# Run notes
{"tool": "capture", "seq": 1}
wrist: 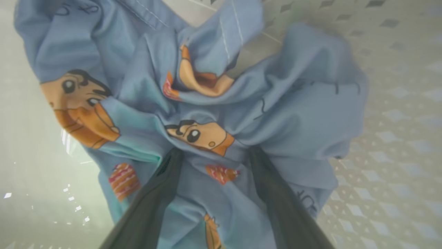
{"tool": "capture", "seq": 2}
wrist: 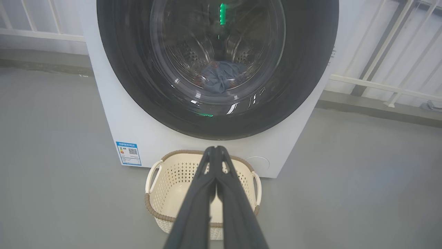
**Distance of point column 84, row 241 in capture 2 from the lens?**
Around 41.2 cm

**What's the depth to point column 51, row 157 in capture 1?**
Around 14.6 cm

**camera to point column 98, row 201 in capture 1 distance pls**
Around 14.5 cm

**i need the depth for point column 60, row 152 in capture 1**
Around 14.7 cm

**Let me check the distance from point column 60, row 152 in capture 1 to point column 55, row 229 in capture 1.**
Around 6.4 cm

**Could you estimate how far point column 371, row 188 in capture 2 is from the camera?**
Around 69.0 cm

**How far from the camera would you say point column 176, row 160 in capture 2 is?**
Around 54.4 cm

